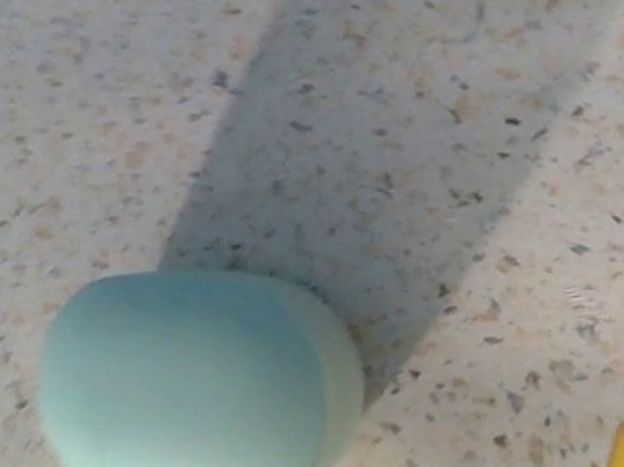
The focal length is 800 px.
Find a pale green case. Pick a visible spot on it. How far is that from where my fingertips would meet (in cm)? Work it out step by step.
Where the fingertips would meet: pixel (267, 463), depth ≈ 9.3 cm
Pale green case: pixel (198, 388), depth ≈ 13.2 cm
Ahead = object depth - fingertip depth = 13.2 - 9.3 = 3.9 cm
Right of the fingertips ≈ -1.1 cm
Down from the fingertips ≈ 0.2 cm
Total distance = √(ahead² + right² + down²) = √(3.9² + (-1.1)² + 0.2²) = 4.1 cm
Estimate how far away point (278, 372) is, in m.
0.126
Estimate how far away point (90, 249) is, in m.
0.178
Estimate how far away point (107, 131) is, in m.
0.180
